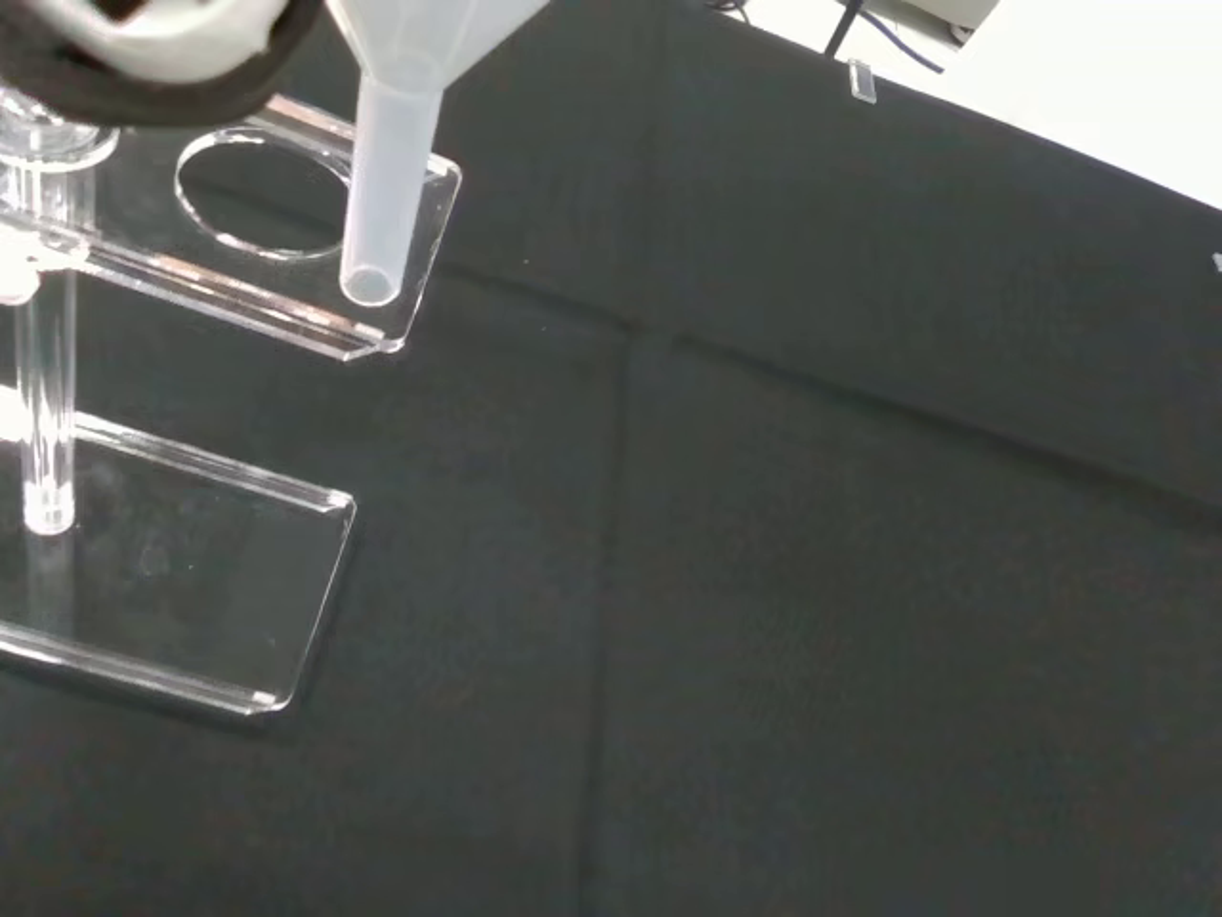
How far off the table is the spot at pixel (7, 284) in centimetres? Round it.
15 cm

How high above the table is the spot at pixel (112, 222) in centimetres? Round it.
18 cm

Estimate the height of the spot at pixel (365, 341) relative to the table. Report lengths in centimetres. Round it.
18 cm

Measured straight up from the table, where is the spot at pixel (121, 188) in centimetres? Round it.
19 cm

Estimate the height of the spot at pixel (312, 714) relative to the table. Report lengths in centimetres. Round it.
0 cm

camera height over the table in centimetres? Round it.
39 cm

